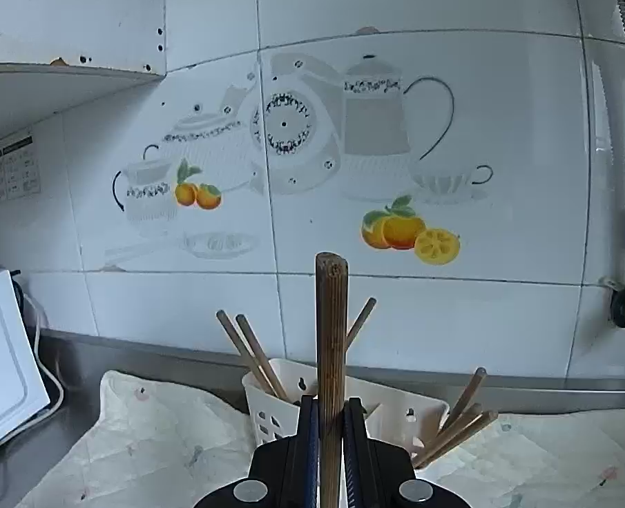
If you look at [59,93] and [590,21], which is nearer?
[590,21]

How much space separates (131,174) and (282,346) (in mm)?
294

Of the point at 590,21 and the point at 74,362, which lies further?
the point at 74,362

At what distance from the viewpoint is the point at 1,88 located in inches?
12.04

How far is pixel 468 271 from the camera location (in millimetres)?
409

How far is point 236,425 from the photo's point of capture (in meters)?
0.502

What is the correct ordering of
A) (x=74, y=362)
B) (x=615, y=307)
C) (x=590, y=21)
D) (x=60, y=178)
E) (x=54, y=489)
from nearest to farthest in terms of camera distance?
1. (x=590, y=21)
2. (x=615, y=307)
3. (x=54, y=489)
4. (x=60, y=178)
5. (x=74, y=362)

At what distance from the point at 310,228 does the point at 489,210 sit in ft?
0.608

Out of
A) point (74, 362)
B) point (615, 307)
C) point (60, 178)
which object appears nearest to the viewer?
point (615, 307)

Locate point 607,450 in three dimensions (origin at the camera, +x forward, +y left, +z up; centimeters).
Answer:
(35.6, -33.3, -21.1)

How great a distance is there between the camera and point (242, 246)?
486mm

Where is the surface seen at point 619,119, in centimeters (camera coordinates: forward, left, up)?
(31.9, -29.2, 14.0)

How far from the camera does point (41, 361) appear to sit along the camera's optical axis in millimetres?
658

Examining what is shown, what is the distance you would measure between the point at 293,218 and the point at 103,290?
1.080 ft

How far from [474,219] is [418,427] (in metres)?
0.205

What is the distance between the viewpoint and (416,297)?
1.422 feet

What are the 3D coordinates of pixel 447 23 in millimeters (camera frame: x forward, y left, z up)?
(354, -127, 227)

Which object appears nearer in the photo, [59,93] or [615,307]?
[615,307]

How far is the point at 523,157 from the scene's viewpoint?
1.194 ft

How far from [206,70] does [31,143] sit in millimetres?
354

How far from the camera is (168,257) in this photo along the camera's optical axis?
0.524m

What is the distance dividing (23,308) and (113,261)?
25.7 centimetres

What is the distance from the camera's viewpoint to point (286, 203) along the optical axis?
454 mm
